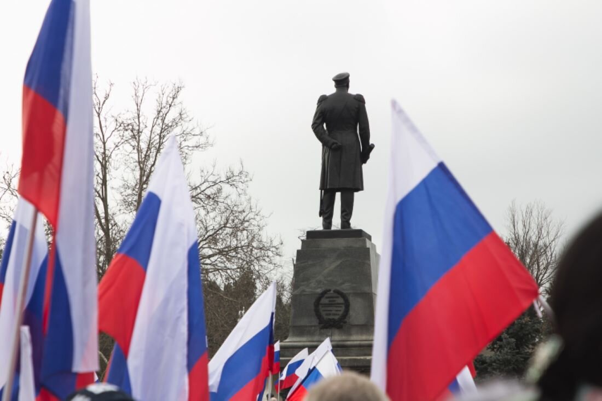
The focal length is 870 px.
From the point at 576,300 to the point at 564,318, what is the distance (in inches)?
1.8

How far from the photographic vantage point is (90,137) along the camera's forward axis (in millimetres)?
3732

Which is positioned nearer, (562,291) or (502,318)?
(562,291)

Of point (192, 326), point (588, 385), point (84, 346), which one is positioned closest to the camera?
point (588, 385)

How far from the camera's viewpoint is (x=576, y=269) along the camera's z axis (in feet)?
3.72

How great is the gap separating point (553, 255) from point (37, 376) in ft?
136

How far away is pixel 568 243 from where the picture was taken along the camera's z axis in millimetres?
1235

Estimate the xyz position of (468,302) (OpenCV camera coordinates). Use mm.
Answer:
(695, 424, 3598)

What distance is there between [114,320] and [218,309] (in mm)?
21691

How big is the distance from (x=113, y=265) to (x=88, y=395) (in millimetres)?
1967

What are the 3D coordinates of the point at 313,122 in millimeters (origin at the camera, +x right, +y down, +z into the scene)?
(194, -1180, 13102)

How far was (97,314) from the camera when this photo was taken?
11.6 feet

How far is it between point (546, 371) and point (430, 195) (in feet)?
8.88

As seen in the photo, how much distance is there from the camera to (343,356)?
1227 cm

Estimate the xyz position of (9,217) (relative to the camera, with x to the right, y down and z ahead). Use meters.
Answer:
(-8.69, 0.51, 25.91)

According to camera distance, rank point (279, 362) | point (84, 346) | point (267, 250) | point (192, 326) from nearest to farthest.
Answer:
point (84, 346), point (192, 326), point (279, 362), point (267, 250)

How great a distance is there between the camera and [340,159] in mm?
13250

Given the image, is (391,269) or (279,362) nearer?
(391,269)

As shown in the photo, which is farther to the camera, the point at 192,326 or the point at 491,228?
the point at 192,326

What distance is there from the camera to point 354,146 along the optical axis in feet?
43.6

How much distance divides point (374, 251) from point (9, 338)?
955cm

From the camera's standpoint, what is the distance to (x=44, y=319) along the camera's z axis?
400 cm

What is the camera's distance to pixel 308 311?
1277cm
